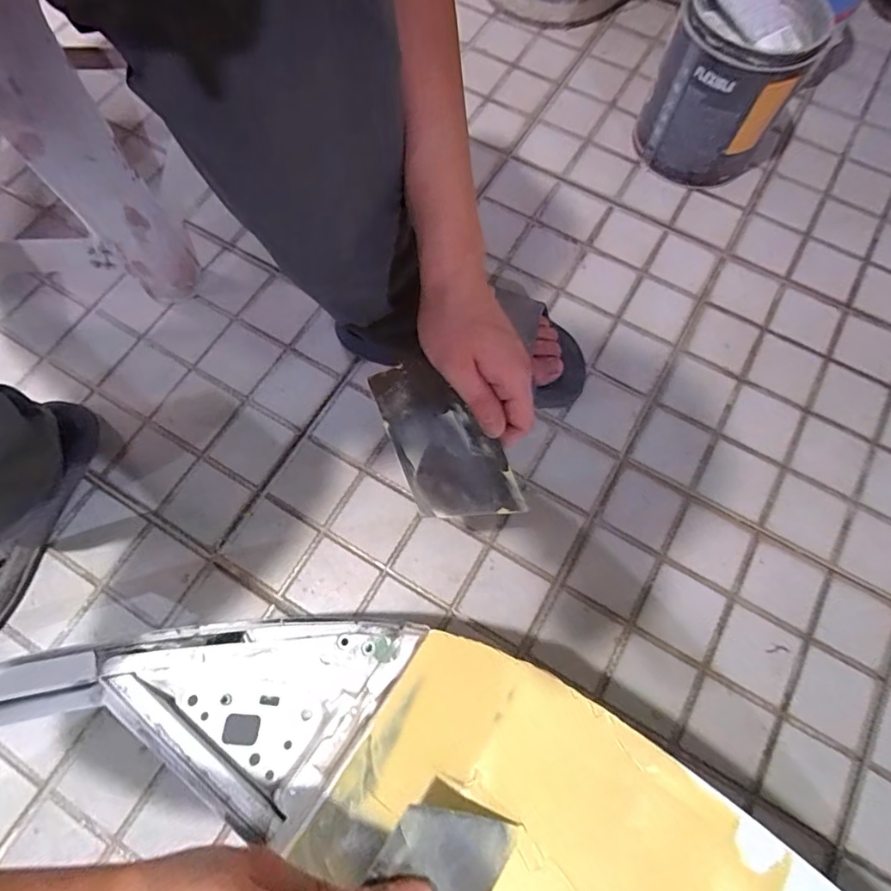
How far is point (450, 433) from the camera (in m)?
0.397
